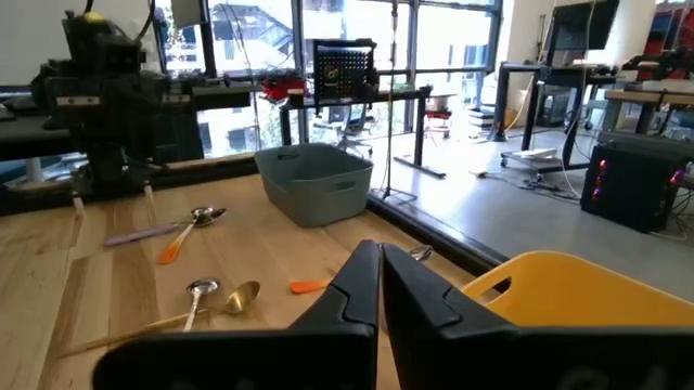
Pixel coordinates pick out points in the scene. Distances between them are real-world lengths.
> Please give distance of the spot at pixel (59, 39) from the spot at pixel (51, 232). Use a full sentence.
In the real scene, the spot at pixel (59, 39) and the spot at pixel (51, 232) are separated by 2.90m, point to point.
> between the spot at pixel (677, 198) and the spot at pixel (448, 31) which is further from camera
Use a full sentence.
In terms of distance to the camera, between the spot at pixel (677, 198) and the spot at pixel (448, 31) the larger belongs to the spot at pixel (448, 31).
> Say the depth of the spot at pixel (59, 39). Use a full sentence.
From where the picture was taken, the spot at pixel (59, 39) is about 2.53m away.
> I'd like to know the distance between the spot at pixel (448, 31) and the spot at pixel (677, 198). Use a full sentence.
From the spot at pixel (448, 31) to the spot at pixel (677, 198) it is 3.31m.
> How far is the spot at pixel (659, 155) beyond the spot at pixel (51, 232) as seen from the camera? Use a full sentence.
Behind the spot at pixel (51, 232), at a greater camera distance, sits the spot at pixel (659, 155), by 1.75m.
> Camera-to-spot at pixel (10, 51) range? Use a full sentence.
The z-distance from the camera to the spot at pixel (10, 51) is 2.44m.
